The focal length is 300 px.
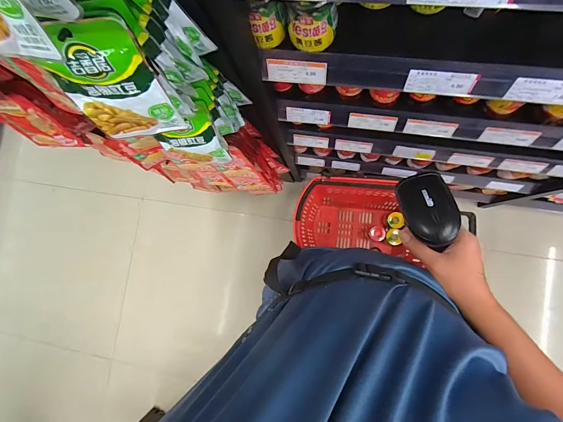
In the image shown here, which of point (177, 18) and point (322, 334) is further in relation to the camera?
point (177, 18)

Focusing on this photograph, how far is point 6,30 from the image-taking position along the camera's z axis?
0.211m

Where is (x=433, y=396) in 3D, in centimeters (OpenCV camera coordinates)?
(10.7, 13.1, 21.0)

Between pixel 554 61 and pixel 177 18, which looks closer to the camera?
pixel 177 18

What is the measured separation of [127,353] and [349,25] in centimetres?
153.3

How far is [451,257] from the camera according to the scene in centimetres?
37.7

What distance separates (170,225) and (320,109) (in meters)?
1.150

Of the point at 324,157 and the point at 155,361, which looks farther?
the point at 155,361

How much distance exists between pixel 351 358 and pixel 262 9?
414 millimetres

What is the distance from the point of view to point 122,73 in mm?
307

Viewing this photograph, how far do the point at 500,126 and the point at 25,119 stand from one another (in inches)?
34.49

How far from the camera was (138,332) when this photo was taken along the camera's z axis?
55.19 inches

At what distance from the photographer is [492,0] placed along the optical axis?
28.6 centimetres

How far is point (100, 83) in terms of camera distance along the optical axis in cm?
31.8

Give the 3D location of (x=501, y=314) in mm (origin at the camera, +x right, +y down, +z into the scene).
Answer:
(259, 123, 352)

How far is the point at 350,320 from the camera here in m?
0.266

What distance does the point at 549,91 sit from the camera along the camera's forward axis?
16.53 inches

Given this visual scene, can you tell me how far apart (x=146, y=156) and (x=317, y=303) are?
0.623 m

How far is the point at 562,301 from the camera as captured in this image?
1648 millimetres

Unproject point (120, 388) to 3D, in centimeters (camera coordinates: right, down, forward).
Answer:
(-72.2, 79.7, 133.8)

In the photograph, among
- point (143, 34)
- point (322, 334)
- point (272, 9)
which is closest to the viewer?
point (322, 334)

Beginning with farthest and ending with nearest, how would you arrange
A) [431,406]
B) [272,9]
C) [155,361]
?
[155,361], [272,9], [431,406]

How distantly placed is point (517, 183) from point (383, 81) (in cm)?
70.7
